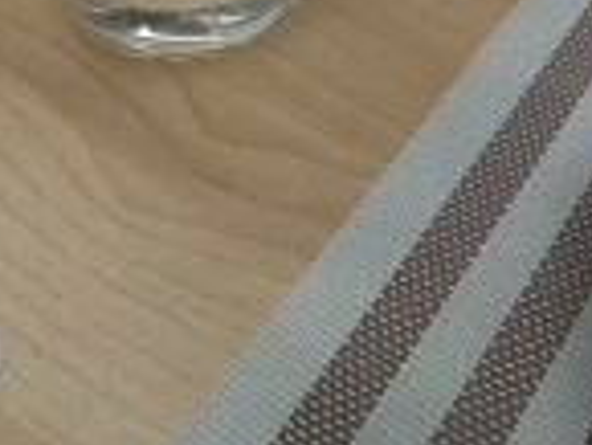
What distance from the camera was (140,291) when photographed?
17.5cm

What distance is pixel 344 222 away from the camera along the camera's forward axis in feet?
0.607

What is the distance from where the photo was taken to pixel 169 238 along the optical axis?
0.182 meters

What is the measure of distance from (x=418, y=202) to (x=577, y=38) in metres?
0.064

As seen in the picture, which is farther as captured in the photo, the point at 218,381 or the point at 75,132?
the point at 75,132

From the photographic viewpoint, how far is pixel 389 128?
0.198 m

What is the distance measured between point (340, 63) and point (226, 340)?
0.245 ft

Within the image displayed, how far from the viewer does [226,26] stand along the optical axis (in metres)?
0.202

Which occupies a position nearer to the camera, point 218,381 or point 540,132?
point 218,381

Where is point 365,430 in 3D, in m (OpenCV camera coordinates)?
(0.012, 0.037, 0.162)

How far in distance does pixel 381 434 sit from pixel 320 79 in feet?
0.275

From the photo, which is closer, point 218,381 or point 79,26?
point 218,381

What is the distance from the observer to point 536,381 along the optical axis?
0.168m

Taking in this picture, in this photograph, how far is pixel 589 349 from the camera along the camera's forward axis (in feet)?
0.564

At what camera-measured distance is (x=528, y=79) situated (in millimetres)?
207

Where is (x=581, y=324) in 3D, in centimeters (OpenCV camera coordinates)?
(5.5, 1.9, 17.4)

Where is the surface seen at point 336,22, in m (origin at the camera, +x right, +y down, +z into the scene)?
(0.010, -0.049, 0.215)

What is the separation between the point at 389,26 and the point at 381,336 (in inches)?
3.23

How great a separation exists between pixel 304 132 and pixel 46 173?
5.7 centimetres

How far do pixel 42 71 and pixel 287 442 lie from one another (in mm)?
104

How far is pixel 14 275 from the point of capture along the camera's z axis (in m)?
0.176
